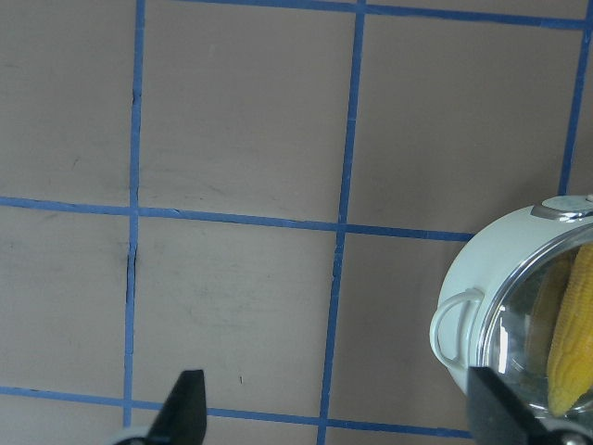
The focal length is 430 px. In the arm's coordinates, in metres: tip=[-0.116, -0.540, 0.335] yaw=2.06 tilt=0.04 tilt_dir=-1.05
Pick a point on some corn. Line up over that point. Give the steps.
Corn: pixel (571, 351)
Spot straight below the gripper: (322, 242)
Offset right in the image ~ 0.237 m
Offset up in the image ~ -0.095 m
Image right, in the arm's axes = (cos(yaw), sin(yaw)) = (cos(2.06), sin(2.06)) = (-0.470, 0.883)
Image up, in the arm's axes = (-sin(yaw), cos(yaw)) = (-0.883, -0.470)
Move = offset right * image right + offset up * image up = 0.237 * (-0.470, 0.883) + (-0.095) * (-0.883, -0.470) = (-0.028, 0.254) m
Target = tip + move = (-0.116, -0.540) + (-0.028, 0.254) = (-0.144, -0.286) m
Distance to move = sqrt((-0.028)**2 + 0.254**2) = 0.256 m
Lined up before the move (within 0.02 m)? 0.256 >= 0.02, so no
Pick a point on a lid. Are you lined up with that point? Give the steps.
Lid: pixel (536, 336)
Spot straight below the gripper: (322, 242)
Offset right in the image ~ 0.230 m
Offset up in the image ~ -0.100 m
Image right, in the arm's axes = (cos(yaw), sin(yaw)) = (cos(2.06), sin(2.06)) = (-0.470, 0.883)
Image up, in the arm's axes = (-sin(yaw), cos(yaw)) = (-0.883, -0.470)
Move = offset right * image right + offset up * image up = 0.230 * (-0.470, 0.883) + (-0.100) * (-0.883, -0.470) = (-0.020, 0.250) m
Target = tip + move = (-0.116, -0.540) + (-0.020, 0.250) = (-0.136, -0.290) m
Distance to move = sqrt((-0.020)**2 + 0.250**2) = 0.251 m
Lined up (within 0.02 m)? 0.251 >= 0.02, so no
